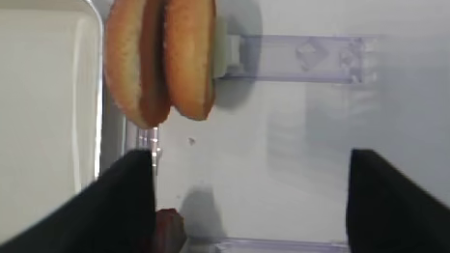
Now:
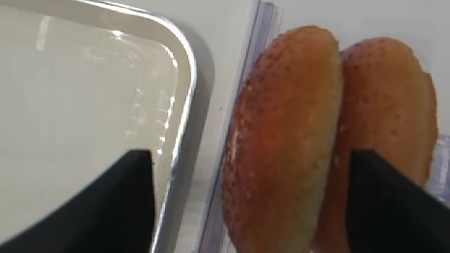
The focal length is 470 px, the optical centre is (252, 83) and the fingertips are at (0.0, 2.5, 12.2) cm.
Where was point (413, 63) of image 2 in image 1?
out of view
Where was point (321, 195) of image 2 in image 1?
[136, 56]
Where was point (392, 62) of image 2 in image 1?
out of view
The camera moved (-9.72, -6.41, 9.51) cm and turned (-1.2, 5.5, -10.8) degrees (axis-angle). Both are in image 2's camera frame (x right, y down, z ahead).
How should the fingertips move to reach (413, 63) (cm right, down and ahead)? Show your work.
Same point in image 1: out of view, so can't triangulate
Estimated depth ≈ 16.6 cm
Right of the camera = (x − centre x) × depth / focal length = (413 − 252) × 16.6 / 470 = 5.7 cm
Down from the camera = (y − centre y) × depth / focal length = (63 − 83) × 16.6 / 470 = -0.7 cm
From the fingertips = (right, down, depth) − fingertips = (5.7, -0.7, 16.6) − (0.0, 2.5, 12.2) = (5.7, -3.2, 4.4) cm
Is that point where the fingertips would close? no
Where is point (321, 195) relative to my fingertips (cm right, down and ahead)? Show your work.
Same point in image 1: (136, 56)
Lens distortion: small
With the camera's turn undone = (136, 56) rotated by (1.2, -5.5, 10.8) degrees = (95, 19)
Shift in x = 95 − 321 = -226 px
Pixels from centre = 95 − 252 = -157 px
Depth = (focal length × move right − pixels from centre × move ahead) / shift = (470 × (-9.72) − (-157) × 9.51) / (-226) = (-4568.4 − (-1493.07)) / (-226) = -3075.33 / (-226) = 13.6 cm
Right of the camera = (x − centre x) × depth / focal length = (321 − 252) × 13.6 / 470 = 2.0 cm
Down from the camera = (y − centre y) × depth / focal length = (195 − 83) × 13.6 / 470 = 3.2 cm
From the fingertips = (right, down, depth) − fingertips = (2.0, 3.2, 13.6) − (0.0, 2.5, 12.2) = (2.0, 0.7, 1.4) cm
Is that point where the fingertips would close? maybe
